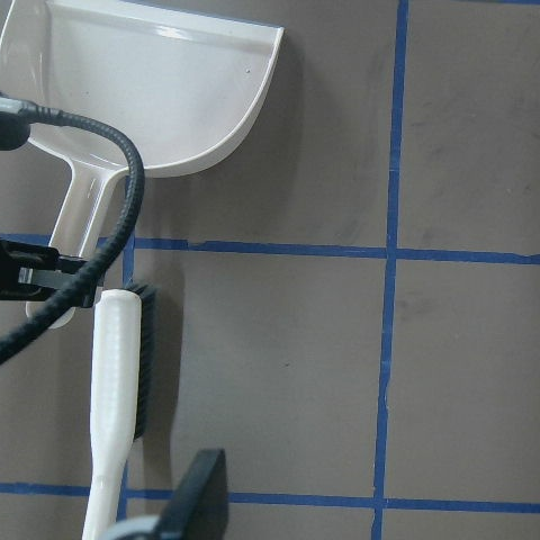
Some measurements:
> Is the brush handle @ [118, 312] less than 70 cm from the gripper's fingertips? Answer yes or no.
Yes
